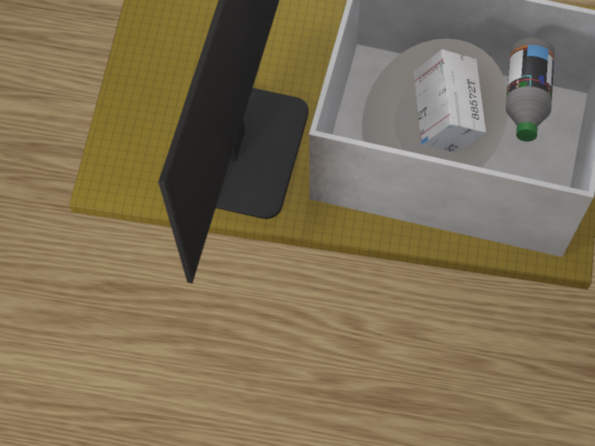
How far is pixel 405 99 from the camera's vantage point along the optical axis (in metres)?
1.843

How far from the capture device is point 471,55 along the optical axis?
70.43 inches

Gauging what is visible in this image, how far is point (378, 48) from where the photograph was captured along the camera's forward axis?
1945 mm

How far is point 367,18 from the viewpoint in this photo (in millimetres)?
1871

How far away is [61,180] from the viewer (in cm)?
262.9

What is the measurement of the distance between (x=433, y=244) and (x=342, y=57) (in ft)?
1.052

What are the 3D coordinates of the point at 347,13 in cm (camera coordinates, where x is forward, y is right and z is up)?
(171.8, 7.3, 30.8)

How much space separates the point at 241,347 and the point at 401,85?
2.739ft

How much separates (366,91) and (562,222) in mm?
412

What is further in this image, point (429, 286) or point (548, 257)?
point (429, 286)

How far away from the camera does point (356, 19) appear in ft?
6.055

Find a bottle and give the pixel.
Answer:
[530, 85]

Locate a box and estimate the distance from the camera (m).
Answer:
(449, 101), 1.691 m

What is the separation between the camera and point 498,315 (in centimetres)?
248.9

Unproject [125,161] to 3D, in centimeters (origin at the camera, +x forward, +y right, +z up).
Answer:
(187.3, -27.6, 9.9)

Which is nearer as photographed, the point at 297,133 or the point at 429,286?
the point at 297,133

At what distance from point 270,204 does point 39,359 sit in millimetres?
869

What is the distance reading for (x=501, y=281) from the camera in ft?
8.268

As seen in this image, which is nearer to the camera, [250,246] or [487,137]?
[487,137]
